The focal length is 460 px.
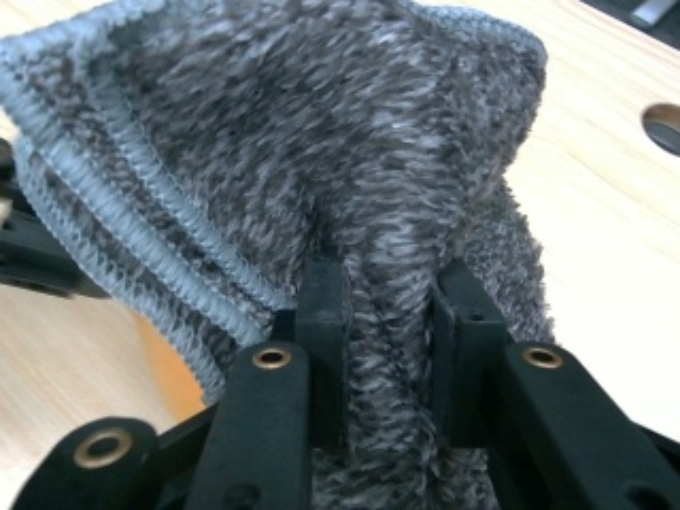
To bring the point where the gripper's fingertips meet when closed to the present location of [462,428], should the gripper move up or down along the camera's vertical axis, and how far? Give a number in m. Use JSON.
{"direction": "down", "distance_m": 0.023}

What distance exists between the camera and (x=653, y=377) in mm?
226

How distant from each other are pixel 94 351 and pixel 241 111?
0.578 feet

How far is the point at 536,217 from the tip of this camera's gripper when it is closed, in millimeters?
189

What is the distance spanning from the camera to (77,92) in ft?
0.24

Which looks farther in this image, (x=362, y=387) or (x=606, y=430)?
(x=362, y=387)

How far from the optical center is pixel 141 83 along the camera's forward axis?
0.256 ft

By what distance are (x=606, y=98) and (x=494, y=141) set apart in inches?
11.22

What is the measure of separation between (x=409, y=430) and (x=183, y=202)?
59mm

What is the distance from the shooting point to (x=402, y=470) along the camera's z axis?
0.09 metres

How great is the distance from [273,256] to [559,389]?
5.5 cm

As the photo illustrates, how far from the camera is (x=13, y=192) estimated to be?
0.443ft

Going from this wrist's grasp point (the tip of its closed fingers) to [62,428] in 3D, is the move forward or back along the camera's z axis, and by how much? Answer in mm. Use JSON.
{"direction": "forward", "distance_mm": 85}

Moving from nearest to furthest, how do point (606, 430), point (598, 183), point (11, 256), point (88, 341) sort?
1. point (606, 430)
2. point (11, 256)
3. point (88, 341)
4. point (598, 183)

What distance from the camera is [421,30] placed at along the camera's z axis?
8.8 cm

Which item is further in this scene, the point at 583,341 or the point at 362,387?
the point at 583,341

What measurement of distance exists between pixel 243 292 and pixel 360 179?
0.03 meters

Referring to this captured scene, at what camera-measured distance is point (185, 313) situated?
87 millimetres

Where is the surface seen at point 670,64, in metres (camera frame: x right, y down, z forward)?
(0.251, -0.144, 0.347)

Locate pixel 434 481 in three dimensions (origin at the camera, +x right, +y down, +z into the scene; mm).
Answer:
(18, 43, 88)

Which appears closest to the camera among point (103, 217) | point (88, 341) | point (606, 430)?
point (606, 430)

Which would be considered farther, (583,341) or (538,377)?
(583,341)

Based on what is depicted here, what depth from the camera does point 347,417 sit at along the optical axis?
8.0 cm

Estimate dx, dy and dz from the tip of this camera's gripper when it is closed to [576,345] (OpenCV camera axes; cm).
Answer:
(11.0, 3.9, 11.9)

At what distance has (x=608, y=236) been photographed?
26.5 cm

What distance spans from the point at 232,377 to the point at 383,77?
0.06m

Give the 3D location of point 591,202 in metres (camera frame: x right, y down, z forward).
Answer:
(0.151, -0.031, 0.276)
